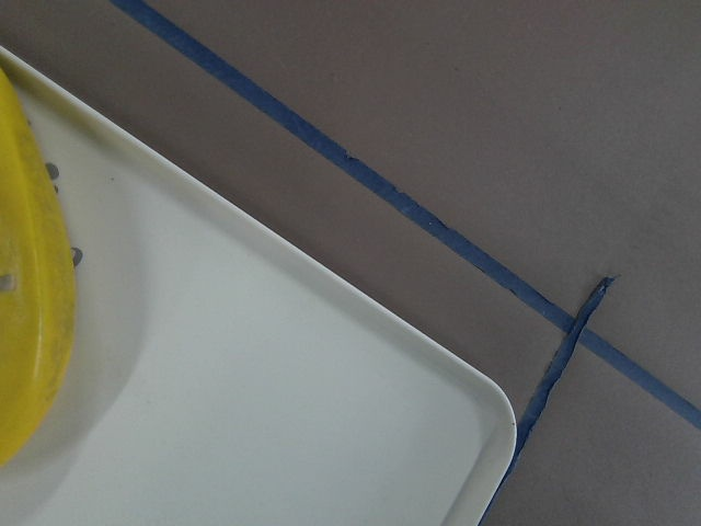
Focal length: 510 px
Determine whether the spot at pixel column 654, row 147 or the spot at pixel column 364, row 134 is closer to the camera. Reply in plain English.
Looks like the spot at pixel column 364, row 134.
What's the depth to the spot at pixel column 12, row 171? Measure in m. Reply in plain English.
Maybe 0.197 m.
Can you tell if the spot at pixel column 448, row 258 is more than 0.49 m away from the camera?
No.
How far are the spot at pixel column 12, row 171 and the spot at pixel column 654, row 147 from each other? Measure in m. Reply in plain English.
I'd say 0.343 m.
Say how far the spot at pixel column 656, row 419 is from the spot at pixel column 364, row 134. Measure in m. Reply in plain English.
Approximately 0.245 m.
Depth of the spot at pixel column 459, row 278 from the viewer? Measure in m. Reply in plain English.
About 0.279 m from the camera.
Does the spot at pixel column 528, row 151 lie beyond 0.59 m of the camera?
No.
